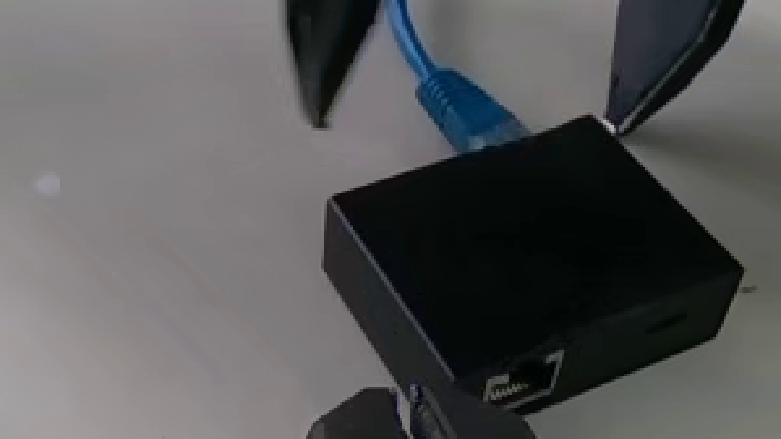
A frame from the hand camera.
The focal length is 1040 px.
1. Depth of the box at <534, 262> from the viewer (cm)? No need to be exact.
It's about 16 centimetres away.
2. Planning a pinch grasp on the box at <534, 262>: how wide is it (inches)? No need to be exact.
Around 2 inches across.
